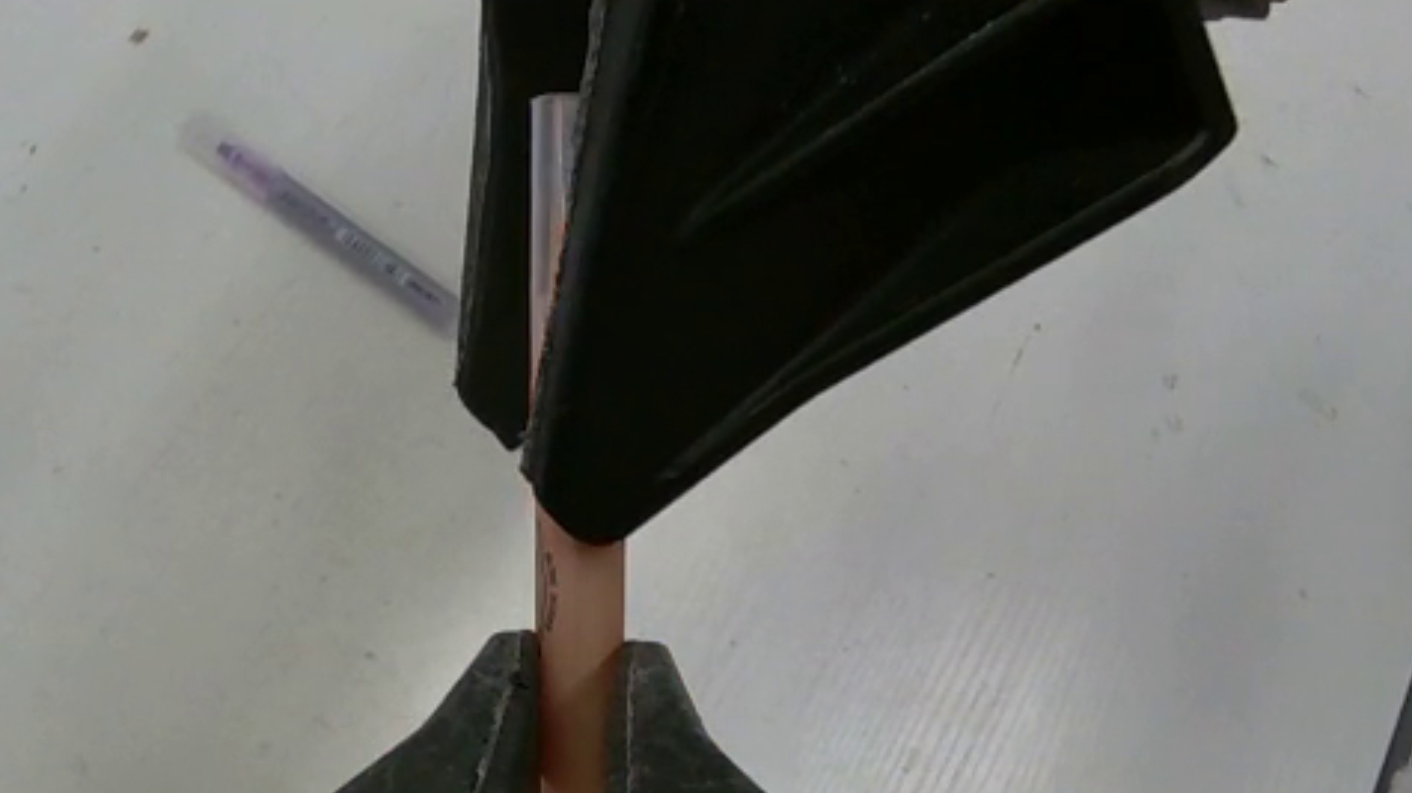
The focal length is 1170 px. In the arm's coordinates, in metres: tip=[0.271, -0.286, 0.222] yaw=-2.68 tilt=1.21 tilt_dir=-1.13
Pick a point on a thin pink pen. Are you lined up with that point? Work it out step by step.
Thin pink pen: pixel (581, 675)
Where the gripper would land, going straight down: (583, 668)
Gap right in the picture ~ 0.000 m
Gap up in the picture ~ -0.002 m
Picture right, in the arm's axes = (cos(yaw), sin(yaw)) = (cos(-2.68), sin(-2.68)) = (-0.895, -0.445)
Picture up, in the arm's axes = (-sin(yaw), cos(yaw)) = (0.445, -0.895)
Move = gap right * picture right + gap up * picture up = 0.000 * (-0.895, -0.445) + (-0.002) * (0.445, -0.895) = (-0.001, 0.002) m
New position = tip + move = (0.271, -0.286) + (-0.001, 0.002) = (0.270, -0.284) m
Distance to move = sqrt((-0.001)**2 + 0.002**2) = 0.002 m
Lined up (within 0.02 m)? 0.002 < 0.02, so yes
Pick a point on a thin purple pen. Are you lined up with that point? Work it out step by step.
Thin purple pen: pixel (325, 230)
Where the gripper would land, going straight down: (583, 668)
Gap right in the picture ~ -0.083 m
Gap up in the picture ~ 0.188 m
Picture right, in the arm's axes = (cos(yaw), sin(yaw)) = (cos(-2.68), sin(-2.68)) = (-0.895, -0.445)
Picture up, in the arm's axes = (-sin(yaw), cos(yaw)) = (0.445, -0.895)
Move = gap right * picture right + gap up * picture up = -0.083 * (-0.895, -0.445) + 0.188 * (0.445, -0.895) = (0.158, -0.131) m
New position = tip + move = (0.271, -0.286) + (0.158, -0.131) = (0.429, -0.417) m
Distance to move = sqrt(0.158**2 + (-0.131)**2) = 0.205 m
Lined up (within 0.02 m)? 0.205 >= 0.02, so no
